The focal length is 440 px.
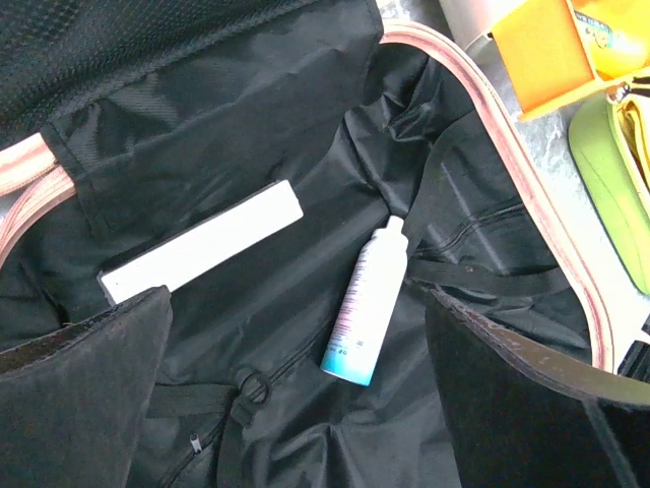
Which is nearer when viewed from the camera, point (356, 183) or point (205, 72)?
point (205, 72)

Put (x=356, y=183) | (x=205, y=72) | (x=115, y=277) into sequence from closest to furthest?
(x=205, y=72)
(x=115, y=277)
(x=356, y=183)

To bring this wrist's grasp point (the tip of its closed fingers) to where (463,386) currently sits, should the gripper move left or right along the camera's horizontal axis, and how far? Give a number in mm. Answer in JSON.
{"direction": "right", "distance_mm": 45}

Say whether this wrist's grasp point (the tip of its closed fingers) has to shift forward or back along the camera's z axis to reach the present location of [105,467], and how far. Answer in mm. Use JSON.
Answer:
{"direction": "back", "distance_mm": 47}

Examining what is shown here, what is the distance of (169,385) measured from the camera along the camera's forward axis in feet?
1.009

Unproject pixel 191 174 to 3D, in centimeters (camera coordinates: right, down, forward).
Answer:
(-9.3, -4.8, 30.3)

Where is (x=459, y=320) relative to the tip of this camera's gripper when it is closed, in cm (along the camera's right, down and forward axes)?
(4.5, 0.2, -3.3)

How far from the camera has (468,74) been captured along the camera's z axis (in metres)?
0.391

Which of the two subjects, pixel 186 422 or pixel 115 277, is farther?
pixel 186 422

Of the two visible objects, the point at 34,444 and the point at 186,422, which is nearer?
the point at 34,444

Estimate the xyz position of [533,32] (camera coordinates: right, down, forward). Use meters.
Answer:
(0.187, -0.190, 0.395)

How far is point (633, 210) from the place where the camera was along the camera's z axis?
0.591 metres

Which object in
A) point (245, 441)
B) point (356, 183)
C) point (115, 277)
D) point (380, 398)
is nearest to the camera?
point (115, 277)

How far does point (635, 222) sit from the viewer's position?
599mm

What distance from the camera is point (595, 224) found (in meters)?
0.642

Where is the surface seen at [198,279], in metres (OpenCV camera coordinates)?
(-0.100, 0.028, 0.343)

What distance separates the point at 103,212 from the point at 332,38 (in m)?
0.197

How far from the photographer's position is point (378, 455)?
37.4cm

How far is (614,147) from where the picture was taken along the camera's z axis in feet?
1.869

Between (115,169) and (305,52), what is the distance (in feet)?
0.492

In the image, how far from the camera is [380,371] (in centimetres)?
40.0

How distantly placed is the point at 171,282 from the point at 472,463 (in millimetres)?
260

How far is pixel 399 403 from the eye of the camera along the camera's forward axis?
1.323ft

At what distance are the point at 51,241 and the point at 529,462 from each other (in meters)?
0.271

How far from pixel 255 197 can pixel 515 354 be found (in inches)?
11.33

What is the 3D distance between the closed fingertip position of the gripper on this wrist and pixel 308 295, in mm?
238

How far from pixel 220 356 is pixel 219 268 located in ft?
0.226
